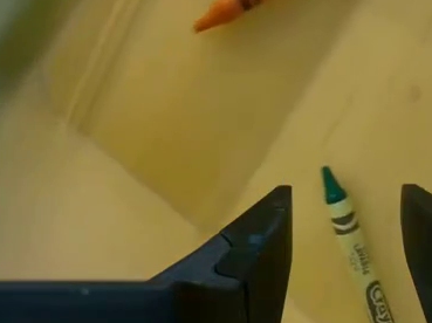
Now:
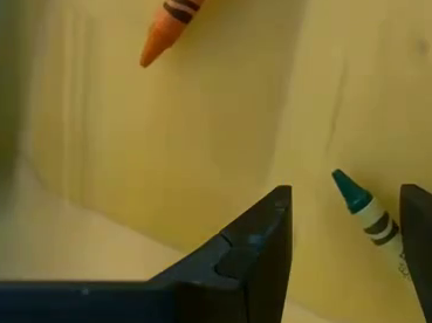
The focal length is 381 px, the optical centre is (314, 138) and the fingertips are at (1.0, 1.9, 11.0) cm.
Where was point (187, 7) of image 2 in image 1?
out of view
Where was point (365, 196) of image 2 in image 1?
[341, 193]
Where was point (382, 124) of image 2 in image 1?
[369, 141]
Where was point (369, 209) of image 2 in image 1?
[342, 204]
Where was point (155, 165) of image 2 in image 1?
[166, 117]
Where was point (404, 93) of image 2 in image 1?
[392, 124]
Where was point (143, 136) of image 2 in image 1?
[165, 90]
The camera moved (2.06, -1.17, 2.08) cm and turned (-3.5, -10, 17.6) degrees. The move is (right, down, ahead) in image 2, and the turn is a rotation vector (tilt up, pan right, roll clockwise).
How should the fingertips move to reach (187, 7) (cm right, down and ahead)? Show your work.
In image 1: out of view, so can't triangulate
Depth by eye ~ 10.2 cm
Right of the camera = (x - centre x) * depth / focal length = (187 - 314) * 10.2 / 381 = -3.4 cm
Down from the camera = (y - centre y) * depth / focal length = (7 - 138) * 10.2 / 381 = -3.5 cm
Offset = (right, down, depth) - fingertips = (-3.4, -3.5, 10.2) - (1.0, 1.9, 11.0) = (-4.4, -5.4, -0.8) cm
Between the fingers? no
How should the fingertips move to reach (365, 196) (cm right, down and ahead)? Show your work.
In image 1: (341, 193)
Lens distortion: small
With the camera's turn undone = (341, 193) rotated by (3.5, 10, -17.6) degrees = (420, 150)
Disparity in x = 420 - 365 = 55 px
Pixels from centre = 420 - 314 = 106 px
Depth = (focal length * move right - pixels from centre * move ahead) / disparity = (381 * 2.06 - 106 * 2.08) / 55 = (784.86 - 220.48) / 55 = 564.38 / 55 = 10.3 cm
Right of the camera = (x - centre x) * depth / focal length = (365 - 314) * 10.3 / 381 = 1.4 cm
Down from the camera = (y - centre y) * depth / focal length = (196 - 138) * 10.3 / 381 = 1.6 cm
Offset = (right, down, depth) - fingertips = (1.4, 1.6, 10.3) - (1.0, 1.9, 11.0) = (0.4, -0.3, -0.7) cm
Between the fingers? yes
